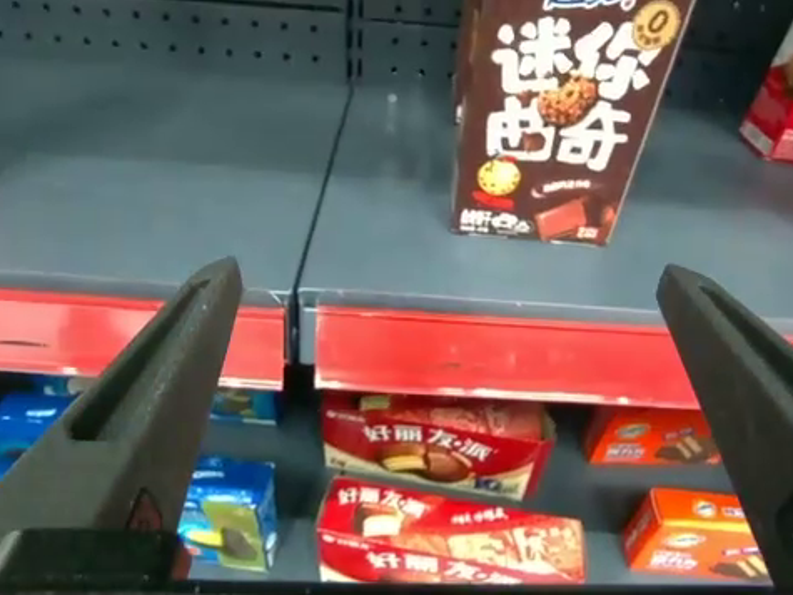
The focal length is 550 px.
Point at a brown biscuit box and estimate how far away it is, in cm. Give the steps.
Location: (575, 50)
Edge pixels: (460, 103), (652, 119)
Span in pixels = √((652 - 460)² + (119 - 103)²) = 193 px
Actual span ≈ 9.4 cm
Distance from the camera = focal length × actual span / span in pixels = 550 × 9.4 / 193 = 26.8 cm
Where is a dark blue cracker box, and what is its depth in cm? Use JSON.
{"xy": [25, 413], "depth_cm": 54.1}
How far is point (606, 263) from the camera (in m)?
0.303
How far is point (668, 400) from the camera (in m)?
0.279
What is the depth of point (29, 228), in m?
0.295
